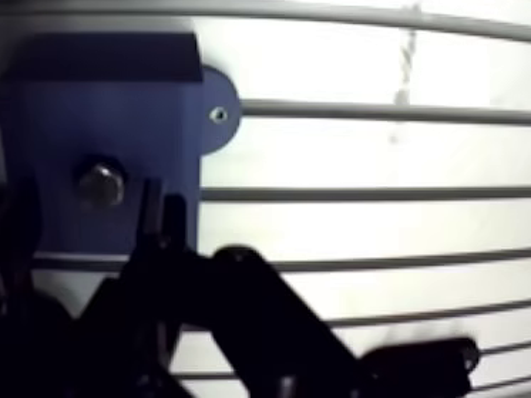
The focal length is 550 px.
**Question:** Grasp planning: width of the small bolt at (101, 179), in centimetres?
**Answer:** ~1.7 cm

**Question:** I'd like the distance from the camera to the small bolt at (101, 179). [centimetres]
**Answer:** ~19.1 cm

